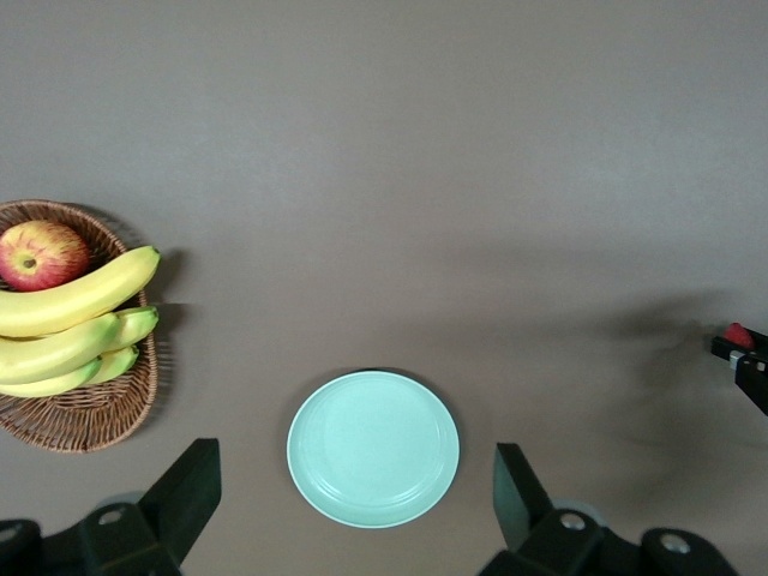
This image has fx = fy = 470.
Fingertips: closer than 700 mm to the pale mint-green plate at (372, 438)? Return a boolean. true
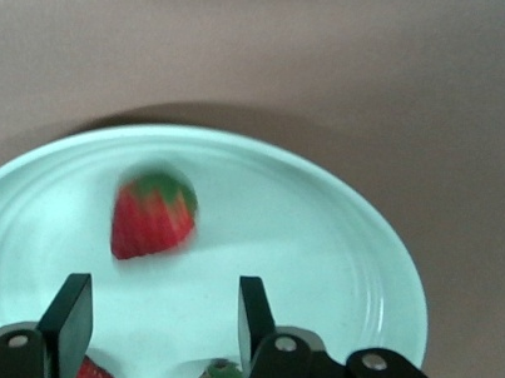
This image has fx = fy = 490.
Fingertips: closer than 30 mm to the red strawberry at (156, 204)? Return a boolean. false
